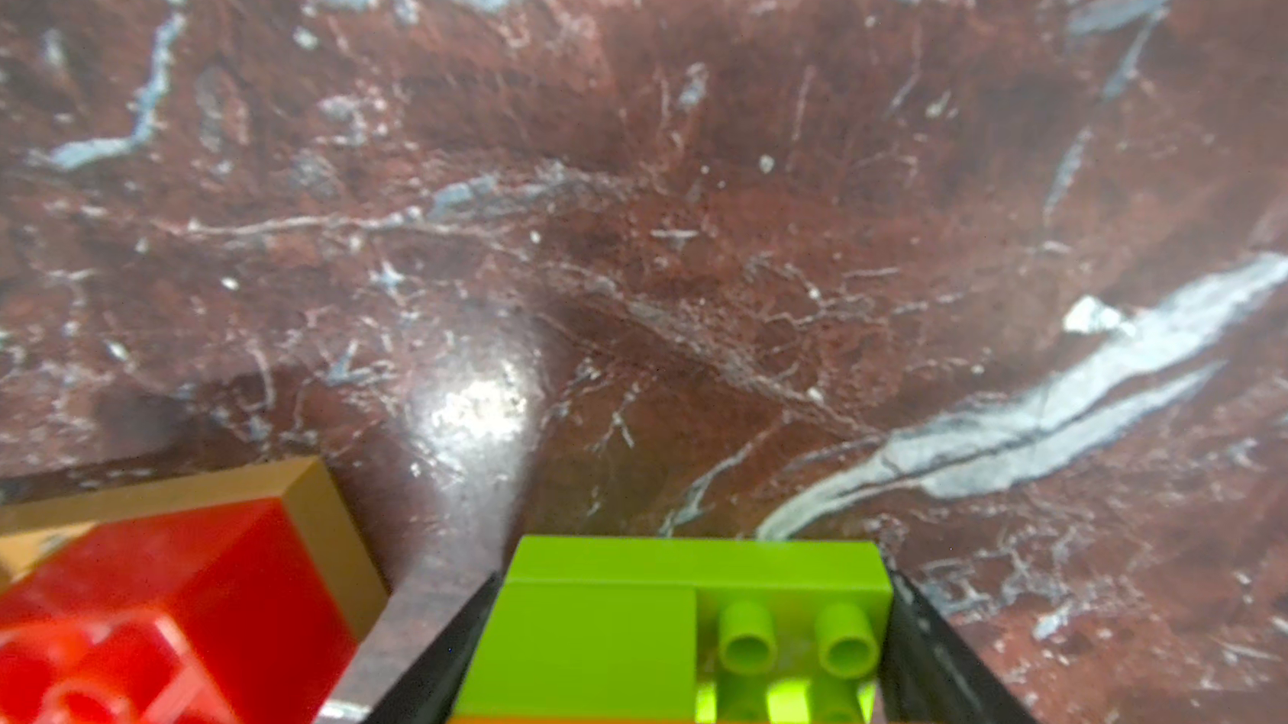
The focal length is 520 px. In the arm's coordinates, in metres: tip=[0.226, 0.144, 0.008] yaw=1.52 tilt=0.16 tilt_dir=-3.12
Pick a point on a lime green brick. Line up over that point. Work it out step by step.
Lime green brick: pixel (597, 634)
Where the gripper would land: (695, 597)
Gap right in the image: about -0.015 m
Gap up in the image: about 0.010 m, after correcting for the viewing angle (in raw pixels, the point is below the landing spot)
Image right, in the arm's axes = (cos(yaw), sin(yaw)) = (cos(1.52), sin(1.52)) = (0.051, 0.999)
Image up, in the arm's axes = (-sin(yaw), cos(yaw)) = (-0.999, 0.051)
Move = gap right * image right + gap up * image up = -0.015 * (0.051, 0.999) + 0.010 * (-0.999, 0.051) = (-0.011, -0.014) m
Target = tip + move = (0.226, 0.144) + (-0.011, -0.014) = (0.215, 0.130) m
Distance to move = sqrt((-0.011)^2 + (-0.014)^2) = 0.018 m
Lined up to begin with (within 0.02 m)? 0.018 < 0.02, so yes
